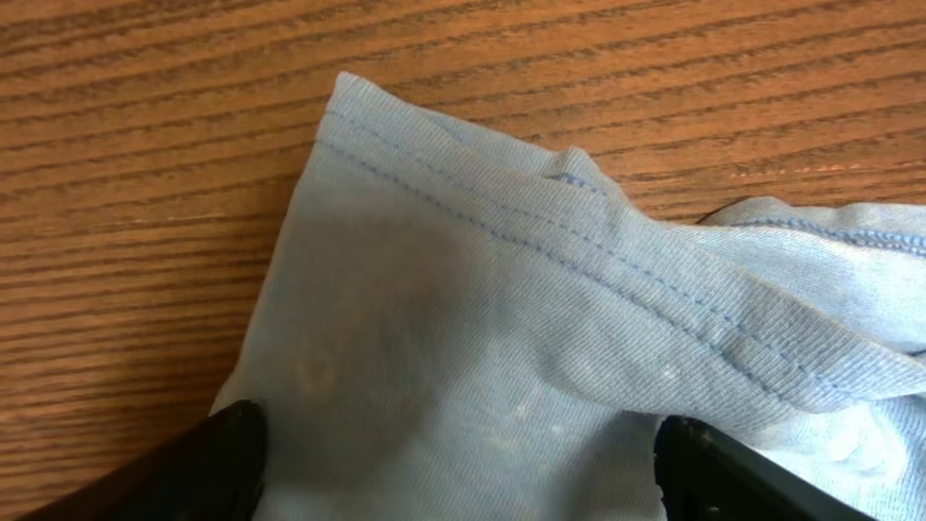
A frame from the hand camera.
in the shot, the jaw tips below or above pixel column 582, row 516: above
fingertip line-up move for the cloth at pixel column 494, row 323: 0.7 cm to the right / 2.0 cm up
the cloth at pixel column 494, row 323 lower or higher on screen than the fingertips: higher
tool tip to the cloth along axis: 0.8 cm
